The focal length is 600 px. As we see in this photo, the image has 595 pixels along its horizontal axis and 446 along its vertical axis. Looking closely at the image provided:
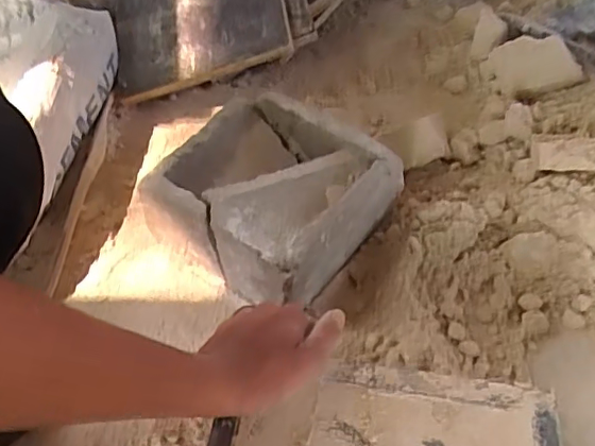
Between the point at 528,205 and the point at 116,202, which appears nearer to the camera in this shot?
the point at 528,205

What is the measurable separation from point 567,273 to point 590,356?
8.4cm

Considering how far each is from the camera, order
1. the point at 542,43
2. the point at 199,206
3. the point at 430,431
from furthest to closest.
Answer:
the point at 542,43 > the point at 199,206 > the point at 430,431

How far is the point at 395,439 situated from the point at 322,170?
290 mm

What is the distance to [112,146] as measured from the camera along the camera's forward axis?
2.550ft

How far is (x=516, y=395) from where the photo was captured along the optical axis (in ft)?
1.465

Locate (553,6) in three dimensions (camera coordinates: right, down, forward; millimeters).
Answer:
(401, -340, 943)

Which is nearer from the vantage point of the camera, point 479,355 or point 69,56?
point 479,355

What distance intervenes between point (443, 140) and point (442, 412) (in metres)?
0.378

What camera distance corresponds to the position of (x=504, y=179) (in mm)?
692

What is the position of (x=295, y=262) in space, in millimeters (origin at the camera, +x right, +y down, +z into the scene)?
(-2, 36, 547)

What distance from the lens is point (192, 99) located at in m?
0.833

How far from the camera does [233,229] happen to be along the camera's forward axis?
56.2 centimetres

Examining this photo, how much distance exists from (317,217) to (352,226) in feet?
0.117

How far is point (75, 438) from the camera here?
0.554 meters

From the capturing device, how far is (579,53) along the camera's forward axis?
2.613ft

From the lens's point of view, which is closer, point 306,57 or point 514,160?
point 514,160

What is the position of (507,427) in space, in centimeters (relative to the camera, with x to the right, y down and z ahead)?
(14.7, 14.3, 43.4)

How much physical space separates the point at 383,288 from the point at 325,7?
0.454 meters

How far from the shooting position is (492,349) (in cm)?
59.3

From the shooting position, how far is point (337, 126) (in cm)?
65.1

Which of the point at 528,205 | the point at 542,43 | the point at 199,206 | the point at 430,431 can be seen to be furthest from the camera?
the point at 542,43

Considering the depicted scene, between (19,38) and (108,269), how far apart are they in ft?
1.124
